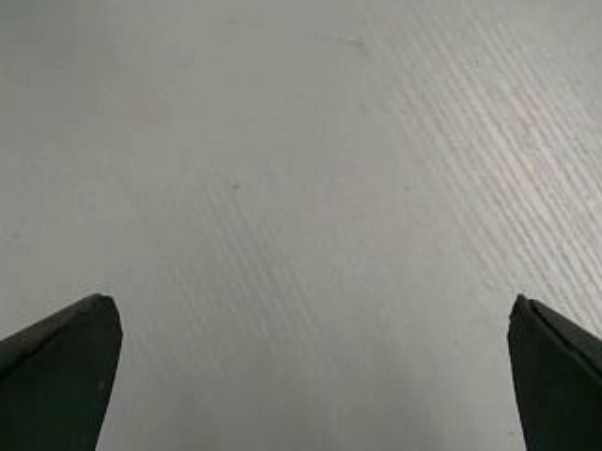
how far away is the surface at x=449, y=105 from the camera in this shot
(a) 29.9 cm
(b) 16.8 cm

(a) 29.9 cm

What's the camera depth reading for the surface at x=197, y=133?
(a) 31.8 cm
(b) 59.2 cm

(a) 31.8 cm

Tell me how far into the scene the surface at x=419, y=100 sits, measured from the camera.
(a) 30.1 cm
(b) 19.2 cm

(a) 30.1 cm

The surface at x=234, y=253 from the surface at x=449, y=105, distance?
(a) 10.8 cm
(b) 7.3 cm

(a) 10.8 cm

